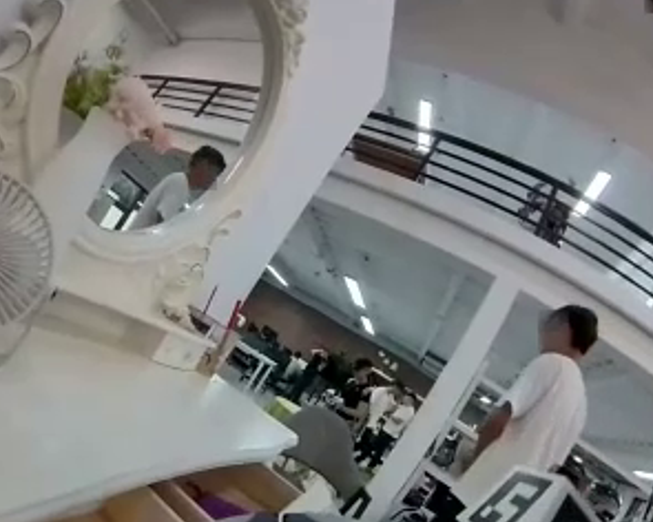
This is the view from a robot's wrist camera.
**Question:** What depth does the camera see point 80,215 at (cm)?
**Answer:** Around 42.6 centimetres.

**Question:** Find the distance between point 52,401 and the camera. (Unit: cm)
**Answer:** That's 26.1 centimetres.

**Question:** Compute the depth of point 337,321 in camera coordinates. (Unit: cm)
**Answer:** 538.7 centimetres or so.

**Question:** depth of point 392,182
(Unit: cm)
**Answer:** I'd estimate 324.6 centimetres.

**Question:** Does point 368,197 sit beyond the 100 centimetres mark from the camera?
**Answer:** yes

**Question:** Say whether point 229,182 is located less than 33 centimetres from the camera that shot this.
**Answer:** no

